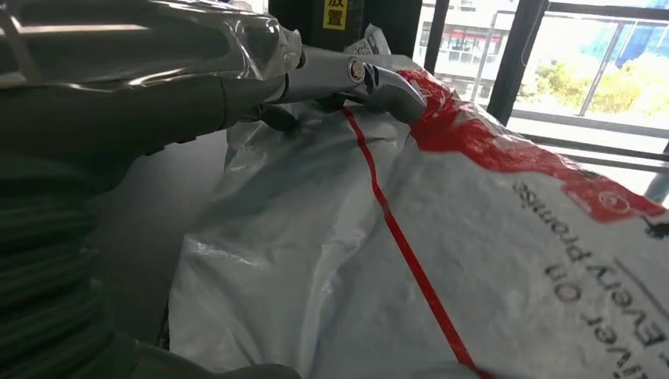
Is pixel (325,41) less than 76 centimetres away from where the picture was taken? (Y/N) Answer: Y
